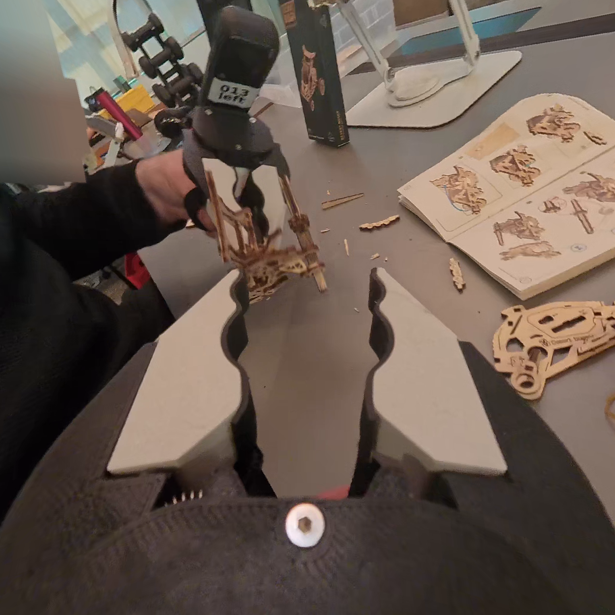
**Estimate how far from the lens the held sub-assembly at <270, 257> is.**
21.2 cm.

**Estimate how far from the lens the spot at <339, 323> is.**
27.3 cm.

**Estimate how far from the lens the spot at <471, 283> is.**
24.0 cm.

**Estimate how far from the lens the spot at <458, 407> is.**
7.3 cm.

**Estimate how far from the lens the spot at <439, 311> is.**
23.7 cm.

